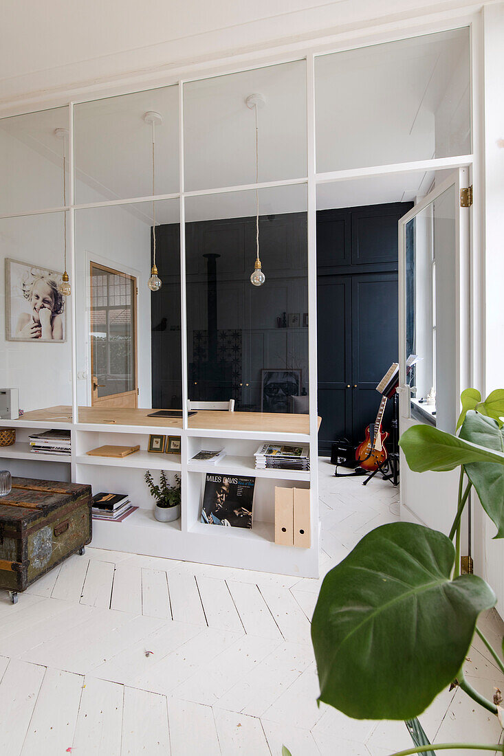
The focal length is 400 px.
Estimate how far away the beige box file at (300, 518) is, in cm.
211.7
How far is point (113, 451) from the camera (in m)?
2.569
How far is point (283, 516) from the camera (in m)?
2.143
